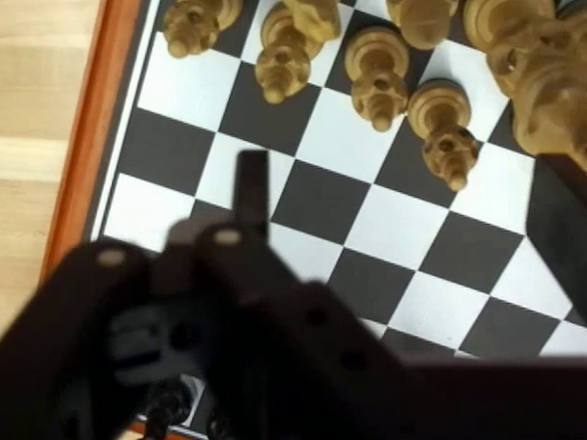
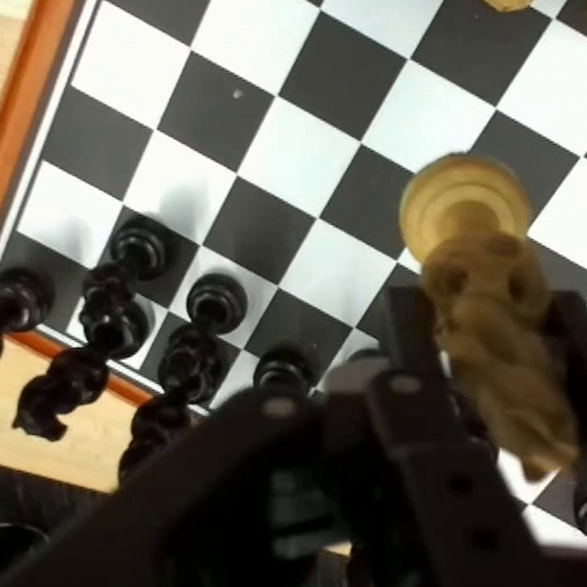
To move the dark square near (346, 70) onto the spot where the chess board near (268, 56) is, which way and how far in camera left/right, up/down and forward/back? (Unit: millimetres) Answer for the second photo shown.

31 left / 6 up / 3 forward

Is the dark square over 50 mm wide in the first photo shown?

No

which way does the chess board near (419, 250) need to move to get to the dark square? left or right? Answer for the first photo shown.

left

